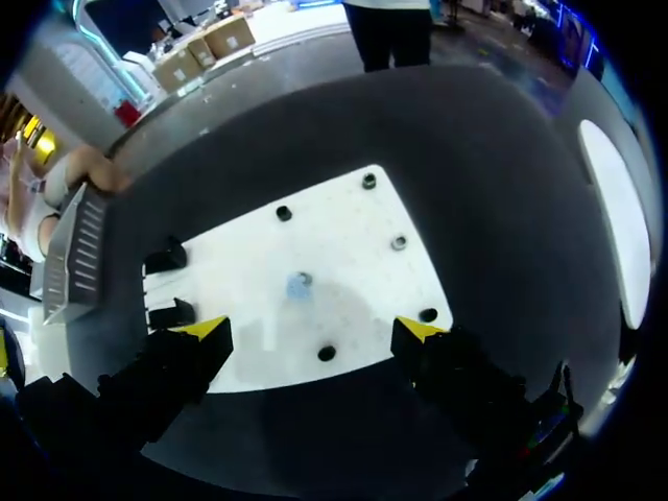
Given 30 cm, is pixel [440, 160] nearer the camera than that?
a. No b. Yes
b.
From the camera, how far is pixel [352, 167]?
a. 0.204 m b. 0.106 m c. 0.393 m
a.
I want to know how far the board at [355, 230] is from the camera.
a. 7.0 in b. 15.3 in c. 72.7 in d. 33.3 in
a.
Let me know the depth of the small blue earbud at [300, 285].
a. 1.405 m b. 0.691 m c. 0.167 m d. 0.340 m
c.
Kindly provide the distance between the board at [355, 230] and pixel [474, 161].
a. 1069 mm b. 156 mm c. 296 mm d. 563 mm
b.
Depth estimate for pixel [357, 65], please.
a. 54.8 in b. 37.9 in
a.
